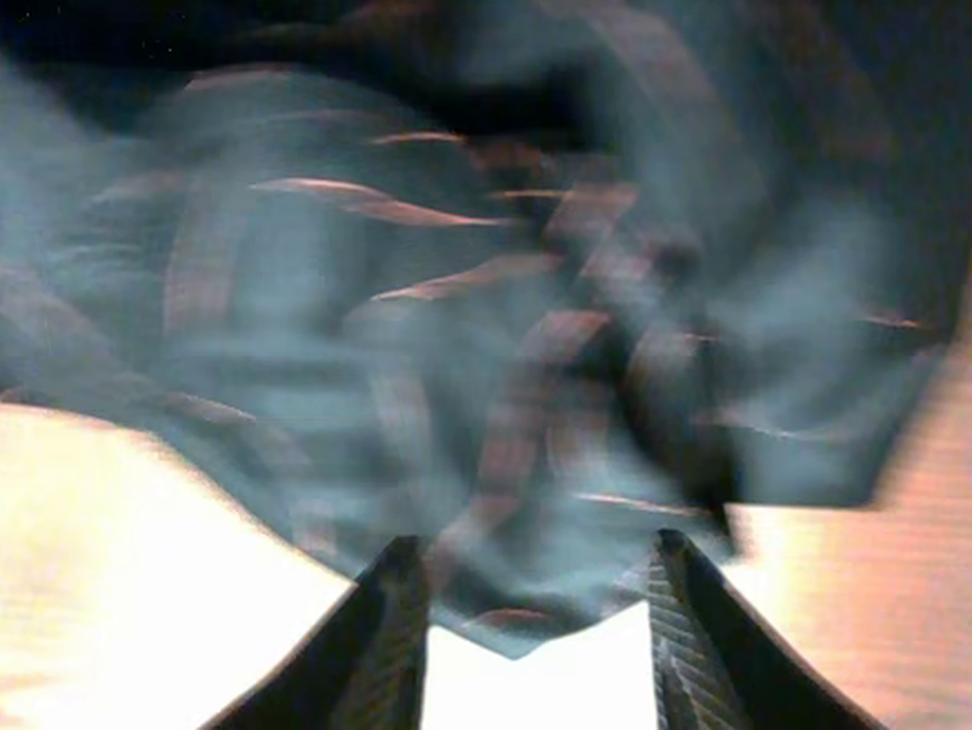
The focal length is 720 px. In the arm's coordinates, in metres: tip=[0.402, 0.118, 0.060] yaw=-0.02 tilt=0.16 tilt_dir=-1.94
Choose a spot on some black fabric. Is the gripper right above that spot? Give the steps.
Black fabric: pixel (468, 219)
Spot straight below the gripper: (552, 322)
Offset right in the image ≈ -0.016 m
Offset up in the image ≈ 0.022 m
Image right, in the arm's axes = (cos(yaw), sin(yaw)) = (cos(-0.02), sin(-0.02)) = (1.000, -0.020)
Image up, in the arm's axes = (-sin(yaw), cos(yaw)) = (0.020, 1.000)
Move = offset right * image right + offset up * image up = -0.016 * (1.000, -0.020) + 0.022 * (0.020, 1.000) = (-0.016, 0.022) m
New position = tip + move = (0.402, 0.118) + (-0.016, 0.022) = (0.386, 0.140) m
Distance to move = sqrt((-0.016)^2 + 0.022^2) = 0.027 m
Lined up (within 0.02 m)? 0.027 >= 0.02, so no
